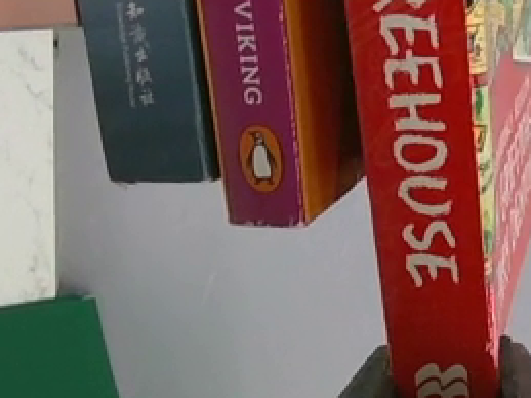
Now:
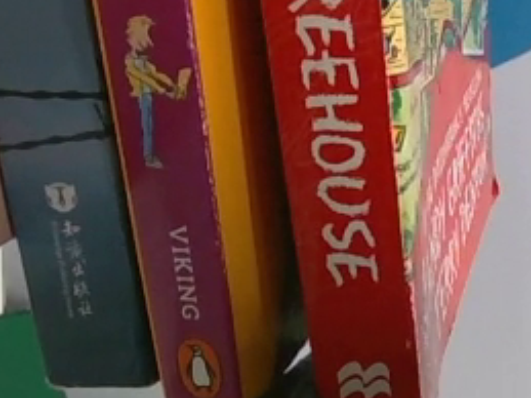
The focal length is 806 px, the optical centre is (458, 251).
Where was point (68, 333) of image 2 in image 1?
[130, 124]
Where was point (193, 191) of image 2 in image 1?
out of view
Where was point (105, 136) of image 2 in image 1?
out of view
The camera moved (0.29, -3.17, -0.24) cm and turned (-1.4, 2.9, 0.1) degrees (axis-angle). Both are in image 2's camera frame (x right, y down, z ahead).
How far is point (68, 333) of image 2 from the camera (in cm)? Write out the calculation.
In image 1: (130, 124)
Lens distortion: small
Corrected for the turn = (130, 124) rotated by (1.4, -2.9, -0.1) degrees = (80, 101)
Shift in y = 101 - 333 = -232 px
Pixels from centre = 101 - 251 = -150 px
Depth = (focal length · move down - pixels from centre · move ahead) / shift = (806 · (-3.17) - (-150) · (-0.24)) / (-232) = (-2555.02 - 36) / (-232) = -2591.02 / (-232) = 11.2 cm
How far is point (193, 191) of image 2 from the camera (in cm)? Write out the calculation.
In image 1: out of view, so can't triangulate
Estimated depth ≈ 10.3 cm
